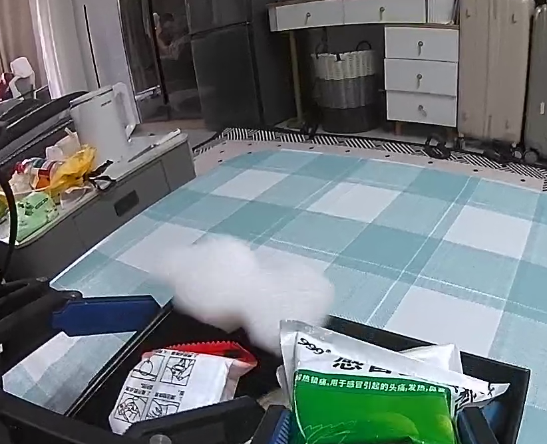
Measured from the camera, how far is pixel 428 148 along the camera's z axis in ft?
5.422

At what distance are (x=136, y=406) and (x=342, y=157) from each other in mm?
439

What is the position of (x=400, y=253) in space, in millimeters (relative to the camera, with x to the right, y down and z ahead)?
(105, 25, 326)

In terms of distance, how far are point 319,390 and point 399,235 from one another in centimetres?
26.2

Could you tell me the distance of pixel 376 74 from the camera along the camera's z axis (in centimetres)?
188.6

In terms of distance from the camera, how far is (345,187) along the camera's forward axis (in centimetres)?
45.0

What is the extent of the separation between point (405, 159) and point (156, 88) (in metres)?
1.978

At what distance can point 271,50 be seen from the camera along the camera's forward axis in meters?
2.074

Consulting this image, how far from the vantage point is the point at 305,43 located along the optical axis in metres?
2.075

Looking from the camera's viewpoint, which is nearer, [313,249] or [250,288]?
[250,288]

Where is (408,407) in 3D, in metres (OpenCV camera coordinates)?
(0.035, 0.050, 0.097)

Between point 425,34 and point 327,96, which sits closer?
point 425,34

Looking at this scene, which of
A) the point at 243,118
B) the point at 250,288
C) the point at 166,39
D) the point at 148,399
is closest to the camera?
the point at 148,399

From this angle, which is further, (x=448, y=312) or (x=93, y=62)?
(x=93, y=62)

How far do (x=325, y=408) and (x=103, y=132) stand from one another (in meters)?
1.113

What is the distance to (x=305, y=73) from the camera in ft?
6.928

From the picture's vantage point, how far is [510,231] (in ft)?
1.080

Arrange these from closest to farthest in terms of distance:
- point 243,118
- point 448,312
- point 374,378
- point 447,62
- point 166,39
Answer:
point 374,378, point 448,312, point 447,62, point 243,118, point 166,39

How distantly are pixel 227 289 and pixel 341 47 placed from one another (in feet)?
7.124

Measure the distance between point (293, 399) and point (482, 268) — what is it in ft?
0.798

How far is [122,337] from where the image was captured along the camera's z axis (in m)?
0.297

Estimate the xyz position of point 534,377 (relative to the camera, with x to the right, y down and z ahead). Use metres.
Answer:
(0.153, 0.088, 0.192)

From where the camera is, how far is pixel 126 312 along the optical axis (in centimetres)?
20.4
